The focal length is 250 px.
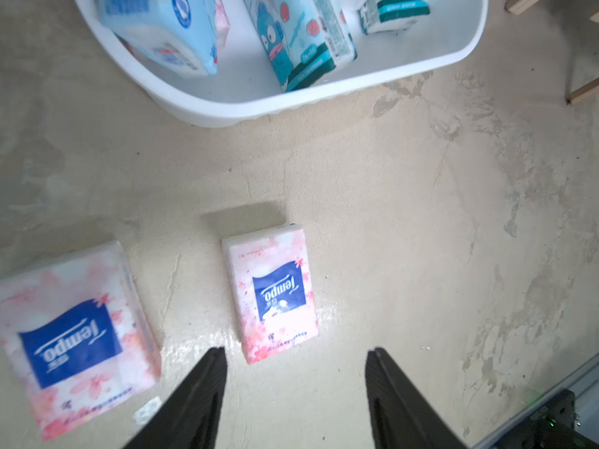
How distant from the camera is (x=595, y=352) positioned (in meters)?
0.473

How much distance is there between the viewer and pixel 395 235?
0.236m

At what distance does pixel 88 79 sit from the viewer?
0.435ft

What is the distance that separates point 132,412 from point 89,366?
58mm

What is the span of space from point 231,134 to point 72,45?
0.089 metres

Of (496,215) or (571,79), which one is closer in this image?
(496,215)

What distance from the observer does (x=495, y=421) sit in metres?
0.337

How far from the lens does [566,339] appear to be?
417 millimetres

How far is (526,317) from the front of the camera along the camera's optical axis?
355 mm

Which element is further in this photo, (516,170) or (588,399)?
(588,399)

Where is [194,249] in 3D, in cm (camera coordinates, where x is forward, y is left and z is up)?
(16.3, 6.8, -1.5)

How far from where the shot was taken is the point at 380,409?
0.271ft

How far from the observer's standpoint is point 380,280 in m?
0.232

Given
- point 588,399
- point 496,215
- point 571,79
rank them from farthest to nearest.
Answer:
1. point 588,399
2. point 571,79
3. point 496,215

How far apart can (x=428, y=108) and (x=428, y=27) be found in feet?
0.221

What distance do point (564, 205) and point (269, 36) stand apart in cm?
48.4

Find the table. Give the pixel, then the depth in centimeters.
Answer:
(417, 233), 24.9 centimeters

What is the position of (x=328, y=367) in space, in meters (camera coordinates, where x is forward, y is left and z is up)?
(0.215, -0.024, -0.112)
